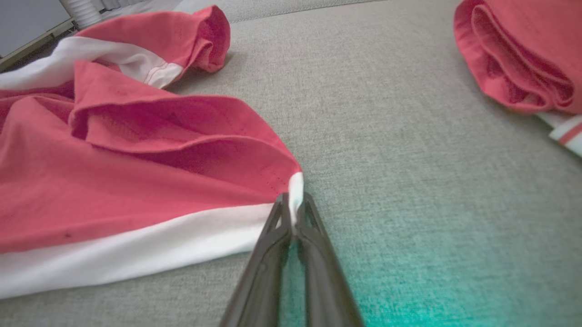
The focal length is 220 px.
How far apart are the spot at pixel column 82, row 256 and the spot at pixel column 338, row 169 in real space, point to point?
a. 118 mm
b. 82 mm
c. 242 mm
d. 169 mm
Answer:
a
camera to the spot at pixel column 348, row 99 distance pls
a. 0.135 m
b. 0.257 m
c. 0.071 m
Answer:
a
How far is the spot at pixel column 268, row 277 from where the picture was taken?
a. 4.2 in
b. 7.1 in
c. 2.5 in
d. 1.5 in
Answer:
c
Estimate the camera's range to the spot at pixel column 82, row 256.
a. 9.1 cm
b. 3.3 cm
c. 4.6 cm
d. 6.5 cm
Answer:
a
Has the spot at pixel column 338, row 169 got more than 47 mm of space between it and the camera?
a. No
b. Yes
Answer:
b
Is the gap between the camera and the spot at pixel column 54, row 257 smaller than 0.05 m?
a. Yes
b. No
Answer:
b
